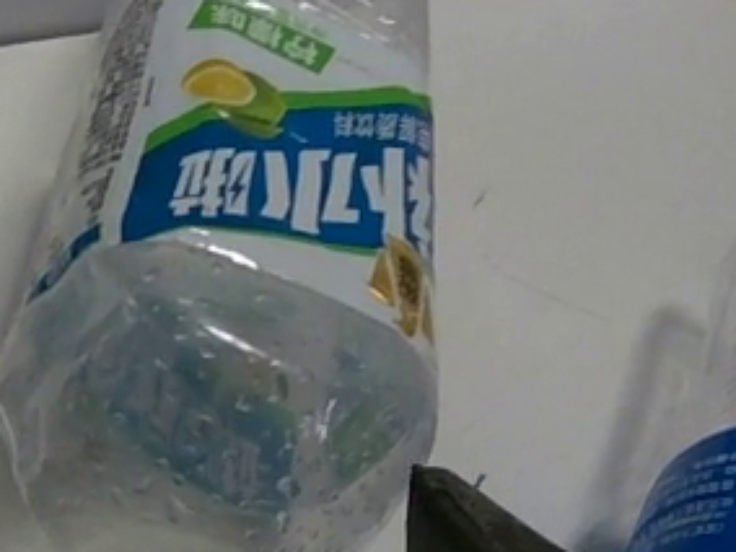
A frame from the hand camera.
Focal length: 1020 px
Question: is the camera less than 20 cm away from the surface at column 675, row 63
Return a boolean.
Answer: False

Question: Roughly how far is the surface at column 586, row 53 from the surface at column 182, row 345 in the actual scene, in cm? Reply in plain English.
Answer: The surface at column 586, row 53 and the surface at column 182, row 345 are 29.6 cm apart.

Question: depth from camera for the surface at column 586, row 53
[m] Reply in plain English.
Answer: The range from the camera to the surface at column 586, row 53 is 0.390 m.

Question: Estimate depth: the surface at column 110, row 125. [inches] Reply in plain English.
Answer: The depth of the surface at column 110, row 125 is 6.3 in.

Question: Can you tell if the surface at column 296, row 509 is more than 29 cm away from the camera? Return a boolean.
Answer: False

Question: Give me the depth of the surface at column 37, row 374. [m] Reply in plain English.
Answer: In this image, the depth of the surface at column 37, row 374 is roughly 0.132 m.

